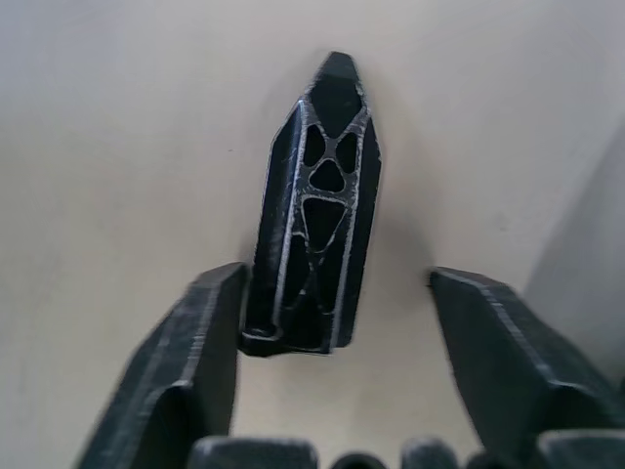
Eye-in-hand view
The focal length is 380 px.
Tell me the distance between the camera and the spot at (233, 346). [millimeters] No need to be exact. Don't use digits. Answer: eighty-four millimetres
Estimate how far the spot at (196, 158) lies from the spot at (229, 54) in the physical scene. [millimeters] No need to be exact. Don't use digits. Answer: twenty-seven millimetres
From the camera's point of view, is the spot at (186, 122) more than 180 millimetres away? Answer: no
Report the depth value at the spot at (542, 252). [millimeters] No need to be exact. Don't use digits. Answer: ninety-six millimetres
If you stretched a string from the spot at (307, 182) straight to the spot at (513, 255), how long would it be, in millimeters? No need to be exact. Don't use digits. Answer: fifty-six millimetres
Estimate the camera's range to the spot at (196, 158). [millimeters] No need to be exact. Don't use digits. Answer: ninety-seven millimetres
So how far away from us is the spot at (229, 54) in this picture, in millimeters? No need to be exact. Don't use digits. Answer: ninety-four millimetres
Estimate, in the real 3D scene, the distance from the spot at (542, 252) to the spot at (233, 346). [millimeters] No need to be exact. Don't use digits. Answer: seventy-nine millimetres
